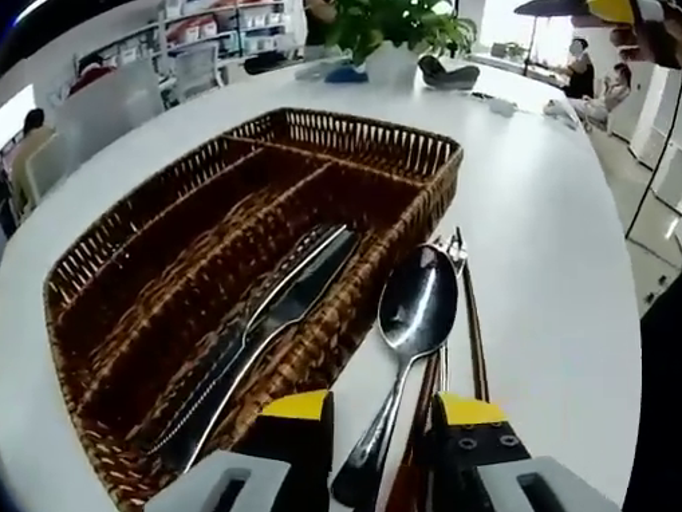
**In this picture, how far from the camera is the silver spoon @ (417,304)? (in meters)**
0.154m.

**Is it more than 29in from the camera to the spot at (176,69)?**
Yes.

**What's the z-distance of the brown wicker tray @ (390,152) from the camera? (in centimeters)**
28.4cm.

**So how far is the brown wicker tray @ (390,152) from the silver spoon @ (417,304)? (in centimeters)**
19.1cm.

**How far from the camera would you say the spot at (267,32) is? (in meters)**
3.740m.

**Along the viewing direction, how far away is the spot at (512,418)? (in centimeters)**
11.7cm.

